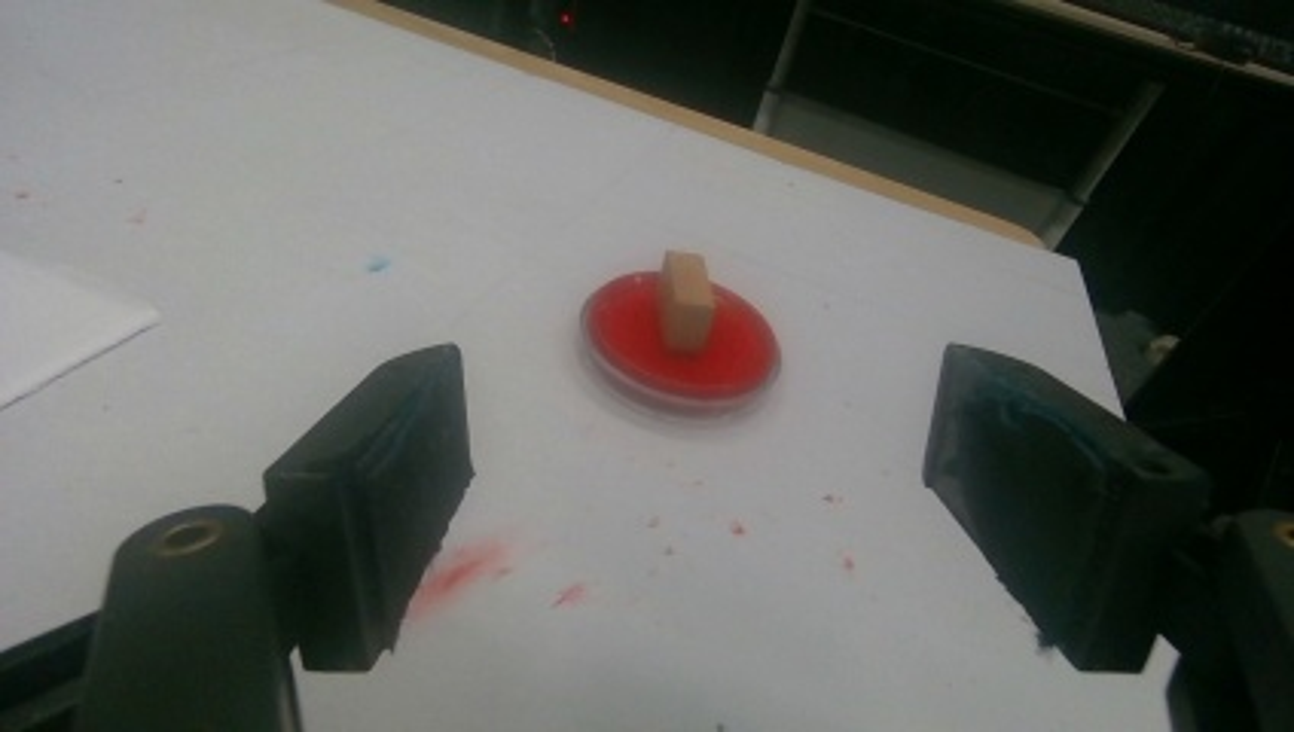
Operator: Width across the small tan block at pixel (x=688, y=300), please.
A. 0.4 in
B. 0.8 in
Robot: B
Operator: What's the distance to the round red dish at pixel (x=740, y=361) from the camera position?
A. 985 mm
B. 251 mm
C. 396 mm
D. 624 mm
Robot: B
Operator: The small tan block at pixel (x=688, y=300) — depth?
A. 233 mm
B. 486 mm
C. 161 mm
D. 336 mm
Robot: A
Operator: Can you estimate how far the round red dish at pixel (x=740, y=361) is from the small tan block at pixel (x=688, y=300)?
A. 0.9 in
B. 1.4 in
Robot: B
